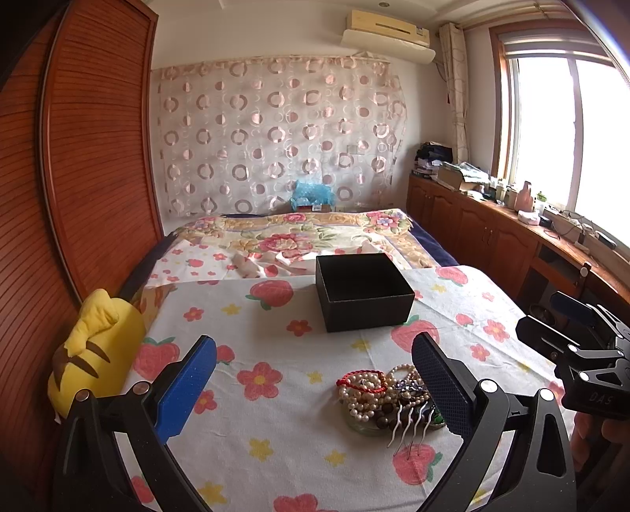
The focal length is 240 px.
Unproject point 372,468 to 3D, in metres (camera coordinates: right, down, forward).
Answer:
(0.055, 0.191, 0.168)

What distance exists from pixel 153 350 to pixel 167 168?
2.073 m

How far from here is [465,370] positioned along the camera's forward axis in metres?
0.072

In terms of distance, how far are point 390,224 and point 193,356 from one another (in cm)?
145.0

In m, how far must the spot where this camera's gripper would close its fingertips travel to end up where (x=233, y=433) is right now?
0.173

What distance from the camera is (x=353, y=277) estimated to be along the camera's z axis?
42.9 cm

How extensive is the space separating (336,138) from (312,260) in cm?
145.6

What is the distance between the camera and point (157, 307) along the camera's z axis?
0.483m

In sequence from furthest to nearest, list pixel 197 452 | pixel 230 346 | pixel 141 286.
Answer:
1. pixel 141 286
2. pixel 230 346
3. pixel 197 452

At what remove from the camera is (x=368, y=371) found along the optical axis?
0.270 m

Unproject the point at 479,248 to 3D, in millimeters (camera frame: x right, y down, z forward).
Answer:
(1111, -133, 1356)

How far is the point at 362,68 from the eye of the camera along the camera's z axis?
1.548 metres

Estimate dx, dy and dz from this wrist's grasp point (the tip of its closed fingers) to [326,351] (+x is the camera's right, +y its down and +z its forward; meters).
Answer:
(0.015, 0.074, 0.173)

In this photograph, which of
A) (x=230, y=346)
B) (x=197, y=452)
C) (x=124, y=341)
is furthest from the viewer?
(x=124, y=341)

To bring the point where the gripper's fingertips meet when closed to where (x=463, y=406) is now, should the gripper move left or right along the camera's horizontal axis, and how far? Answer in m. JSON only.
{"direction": "right", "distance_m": 0.048}

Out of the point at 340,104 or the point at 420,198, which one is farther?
the point at 420,198

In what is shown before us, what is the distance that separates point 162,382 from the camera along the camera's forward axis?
0.218 ft

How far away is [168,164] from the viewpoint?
1.721 metres

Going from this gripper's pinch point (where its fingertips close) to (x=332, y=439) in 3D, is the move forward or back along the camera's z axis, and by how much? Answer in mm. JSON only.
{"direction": "forward", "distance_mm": 69}

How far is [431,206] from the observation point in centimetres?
187.2

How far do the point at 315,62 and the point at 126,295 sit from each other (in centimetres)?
211.4

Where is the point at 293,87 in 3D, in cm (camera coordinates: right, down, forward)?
(-17.9, -149.5, 159.8)

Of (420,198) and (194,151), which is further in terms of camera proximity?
(420,198)

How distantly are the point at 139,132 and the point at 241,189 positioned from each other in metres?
1.189

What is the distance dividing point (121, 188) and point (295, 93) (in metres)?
1.562

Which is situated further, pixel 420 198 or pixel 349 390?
pixel 420 198

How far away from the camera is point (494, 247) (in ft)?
4.003
